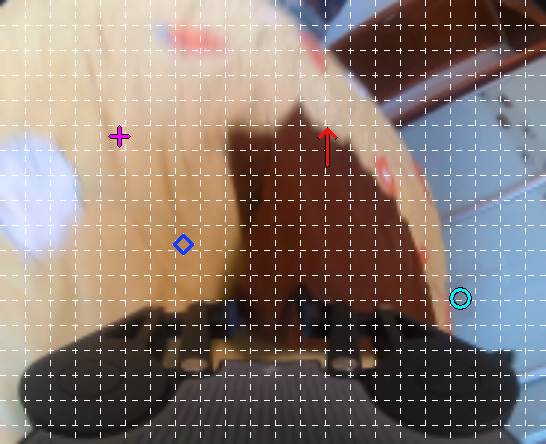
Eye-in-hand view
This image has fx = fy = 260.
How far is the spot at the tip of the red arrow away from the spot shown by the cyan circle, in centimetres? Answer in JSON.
{"result_cm": 93.7}

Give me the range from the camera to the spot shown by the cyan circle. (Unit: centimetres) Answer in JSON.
{"result_cm": 80.3}

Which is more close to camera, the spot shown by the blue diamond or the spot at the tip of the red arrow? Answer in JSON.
{"result": "spot shown by the blue diamond"}

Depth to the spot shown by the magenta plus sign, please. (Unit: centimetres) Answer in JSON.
{"result_cm": 13.9}

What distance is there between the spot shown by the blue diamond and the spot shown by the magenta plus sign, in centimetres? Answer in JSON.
{"result_cm": 8.4}

